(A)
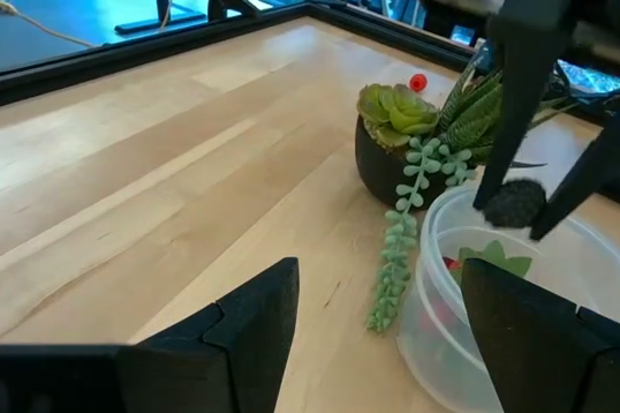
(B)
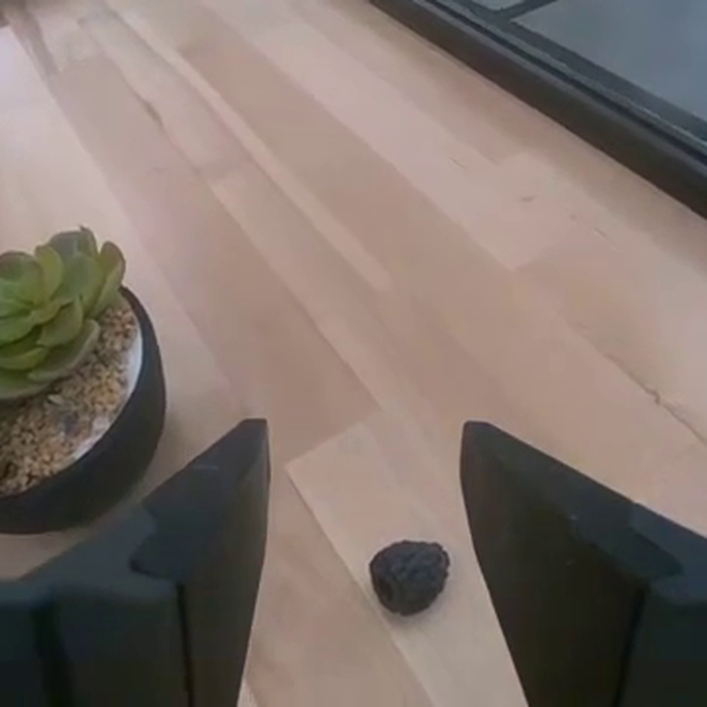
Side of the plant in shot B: left.
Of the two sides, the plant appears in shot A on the right.
